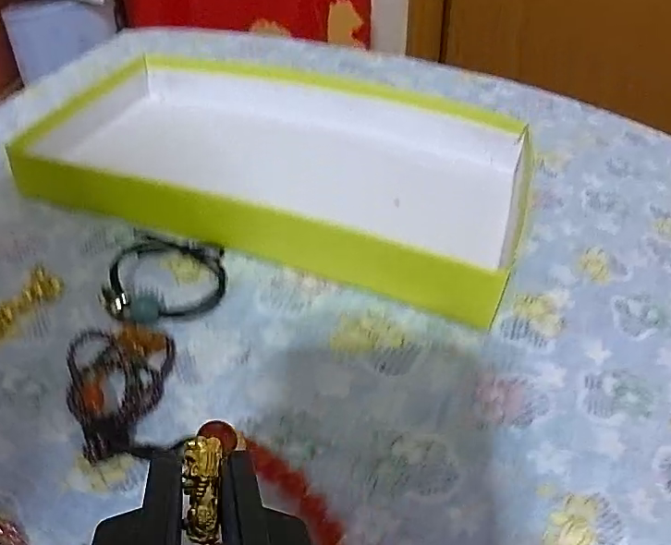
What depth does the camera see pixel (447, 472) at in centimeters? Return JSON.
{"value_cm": 19.3}
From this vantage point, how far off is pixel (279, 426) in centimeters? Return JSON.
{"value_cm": 20.1}
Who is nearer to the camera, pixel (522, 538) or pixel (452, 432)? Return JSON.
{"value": "pixel (522, 538)"}
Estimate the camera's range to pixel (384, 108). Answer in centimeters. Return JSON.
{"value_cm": 35.8}
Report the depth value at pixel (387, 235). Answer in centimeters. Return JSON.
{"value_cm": 28.8}
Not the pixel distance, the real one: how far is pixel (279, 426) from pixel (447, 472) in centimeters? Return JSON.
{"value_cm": 6.4}
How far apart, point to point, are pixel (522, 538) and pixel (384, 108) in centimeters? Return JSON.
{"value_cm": 26.9}
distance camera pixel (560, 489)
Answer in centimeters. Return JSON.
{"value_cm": 19.0}
